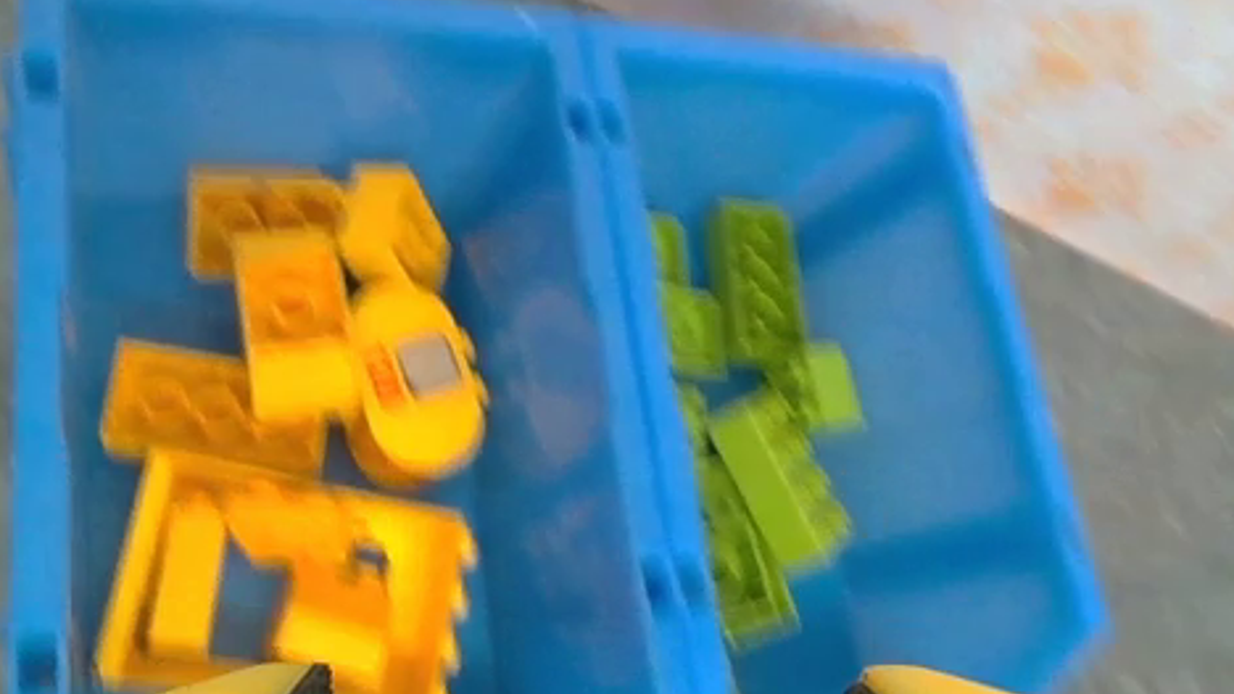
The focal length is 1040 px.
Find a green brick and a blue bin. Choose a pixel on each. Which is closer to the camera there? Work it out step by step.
Green brick: pixel (750, 236), depth ~ 42.9 cm
Blue bin: pixel (544, 122), depth ~ 31.1 cm
Depths: 31.1 < 42.9
Answer: blue bin
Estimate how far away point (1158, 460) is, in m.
0.526
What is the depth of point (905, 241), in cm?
38.7
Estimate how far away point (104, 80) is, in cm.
28.9
